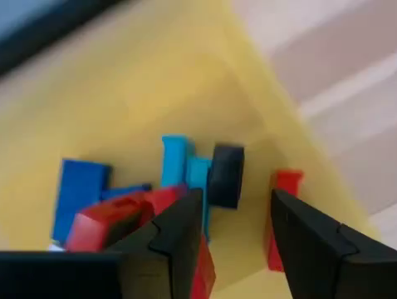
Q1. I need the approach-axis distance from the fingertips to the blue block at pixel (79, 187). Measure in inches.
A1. Approximately 3.3 inches

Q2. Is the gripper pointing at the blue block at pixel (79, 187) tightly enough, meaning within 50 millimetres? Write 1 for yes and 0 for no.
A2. 0

